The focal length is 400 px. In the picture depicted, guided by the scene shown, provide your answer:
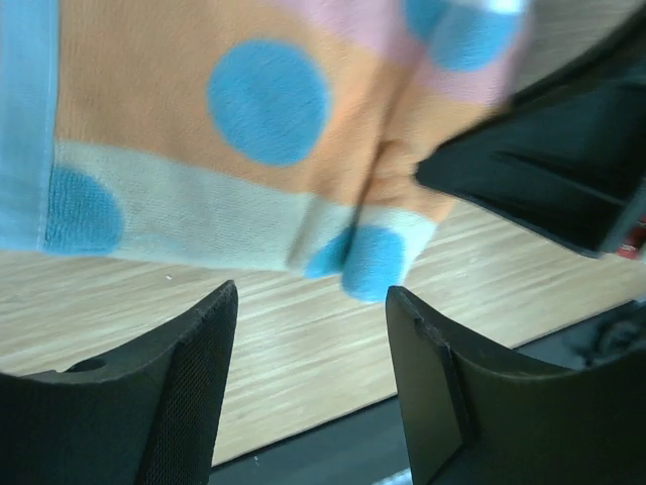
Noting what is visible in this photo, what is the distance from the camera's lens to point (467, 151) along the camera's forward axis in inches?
6.28

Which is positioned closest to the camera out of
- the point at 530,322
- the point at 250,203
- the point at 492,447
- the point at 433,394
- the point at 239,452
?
the point at 492,447

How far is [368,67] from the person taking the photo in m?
0.16

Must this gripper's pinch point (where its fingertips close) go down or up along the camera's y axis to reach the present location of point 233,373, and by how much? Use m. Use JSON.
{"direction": "down", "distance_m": 0.058}

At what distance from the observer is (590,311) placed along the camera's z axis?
34.9 cm

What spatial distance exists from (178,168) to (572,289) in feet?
1.04

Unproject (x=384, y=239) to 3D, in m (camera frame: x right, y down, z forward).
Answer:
(0.027, -0.002, 0.176)

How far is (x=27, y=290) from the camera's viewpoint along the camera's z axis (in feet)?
0.56

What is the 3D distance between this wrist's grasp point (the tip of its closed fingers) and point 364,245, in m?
0.04

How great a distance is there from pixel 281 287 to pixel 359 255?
57 millimetres

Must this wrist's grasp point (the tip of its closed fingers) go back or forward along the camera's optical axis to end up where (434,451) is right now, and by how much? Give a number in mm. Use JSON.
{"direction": "back", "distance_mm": 58}

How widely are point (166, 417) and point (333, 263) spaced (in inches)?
4.75

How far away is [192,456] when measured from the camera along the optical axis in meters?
0.09

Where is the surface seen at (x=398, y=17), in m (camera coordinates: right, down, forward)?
(0.029, -0.089, 0.154)

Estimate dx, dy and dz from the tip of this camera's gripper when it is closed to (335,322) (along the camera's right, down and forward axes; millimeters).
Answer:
(11, 30, 95)

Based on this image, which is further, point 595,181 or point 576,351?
point 576,351

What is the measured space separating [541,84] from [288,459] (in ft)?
0.93

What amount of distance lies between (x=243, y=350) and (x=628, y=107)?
8.10 inches

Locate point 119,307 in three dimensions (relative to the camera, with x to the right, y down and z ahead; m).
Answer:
(-0.098, 0.030, 0.188)

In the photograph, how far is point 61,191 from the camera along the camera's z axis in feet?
0.48

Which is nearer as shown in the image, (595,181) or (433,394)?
(433,394)

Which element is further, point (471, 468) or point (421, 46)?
point (421, 46)

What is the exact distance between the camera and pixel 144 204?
0.16m

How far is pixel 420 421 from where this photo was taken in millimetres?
102

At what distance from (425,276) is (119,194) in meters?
0.18

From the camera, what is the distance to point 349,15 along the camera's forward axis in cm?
15.0

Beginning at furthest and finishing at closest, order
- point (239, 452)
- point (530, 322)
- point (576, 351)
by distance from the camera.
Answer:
point (576, 351) > point (530, 322) > point (239, 452)
